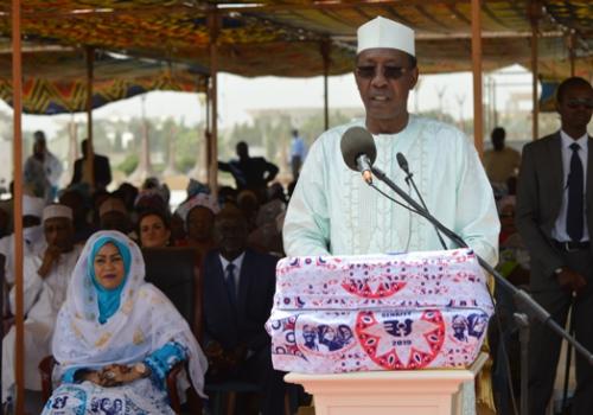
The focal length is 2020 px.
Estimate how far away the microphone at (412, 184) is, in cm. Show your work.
Edge pixels: (399, 152), (443, 249)
Real span parallel to the image plane ~ 32.3 cm
Span in pixels = sqrt((443 - 399)**2 + (249 - 152)**2) = 107 px
Distance = focal length * real span / span in pixels = 2020 * 32.3 / 107 = 609.8 cm
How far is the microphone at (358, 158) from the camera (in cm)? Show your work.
Edge pixels: (365, 127), (365, 181)
Real span parallel to the image plane ~ 15.6 cm
Span in pixels = 181 - 127 = 54 px
Distance = focal length * real span / span in pixels = 2020 * 15.6 / 54 = 583.6 cm
